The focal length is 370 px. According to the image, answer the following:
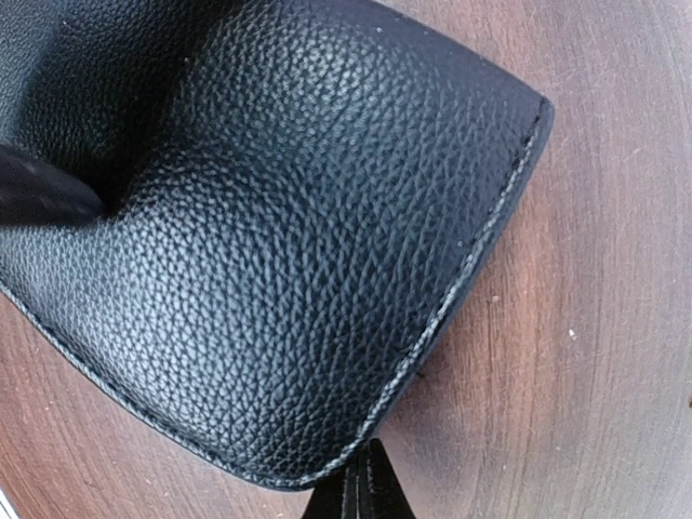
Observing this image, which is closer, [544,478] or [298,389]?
[298,389]

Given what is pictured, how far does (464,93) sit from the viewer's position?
7.4cm

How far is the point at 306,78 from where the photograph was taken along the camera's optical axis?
75 mm

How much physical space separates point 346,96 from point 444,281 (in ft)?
0.148

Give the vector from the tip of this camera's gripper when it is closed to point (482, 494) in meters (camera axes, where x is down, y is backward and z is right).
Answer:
(0.028, -0.012, 0.044)

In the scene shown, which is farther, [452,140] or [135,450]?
[135,450]

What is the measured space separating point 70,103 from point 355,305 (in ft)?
0.313

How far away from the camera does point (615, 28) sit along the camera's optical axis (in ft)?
0.259

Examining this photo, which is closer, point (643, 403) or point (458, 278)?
point (458, 278)

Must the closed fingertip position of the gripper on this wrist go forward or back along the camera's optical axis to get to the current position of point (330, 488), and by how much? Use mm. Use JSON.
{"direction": "back", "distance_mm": 25}

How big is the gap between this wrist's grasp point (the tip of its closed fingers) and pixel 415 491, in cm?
3.3

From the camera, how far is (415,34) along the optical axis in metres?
0.075

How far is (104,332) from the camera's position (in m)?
0.075

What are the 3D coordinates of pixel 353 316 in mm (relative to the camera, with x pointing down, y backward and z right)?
(12, -75, 0)

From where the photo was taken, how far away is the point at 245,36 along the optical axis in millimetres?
74

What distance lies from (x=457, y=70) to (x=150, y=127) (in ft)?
0.243

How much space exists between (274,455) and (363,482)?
0.070 ft

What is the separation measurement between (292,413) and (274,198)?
0.046 meters

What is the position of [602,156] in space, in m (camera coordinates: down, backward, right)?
(-0.029, -0.086, 0.072)

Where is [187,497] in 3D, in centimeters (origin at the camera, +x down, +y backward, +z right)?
(9.3, -11.1, -6.3)

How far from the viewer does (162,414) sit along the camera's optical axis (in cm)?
7.5

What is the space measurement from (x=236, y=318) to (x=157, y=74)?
0.209 ft

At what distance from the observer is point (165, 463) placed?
4.27 inches

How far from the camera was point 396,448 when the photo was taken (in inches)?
4.00

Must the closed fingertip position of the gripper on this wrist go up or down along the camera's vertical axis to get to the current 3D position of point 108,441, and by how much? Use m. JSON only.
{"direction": "down", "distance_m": 0.018}
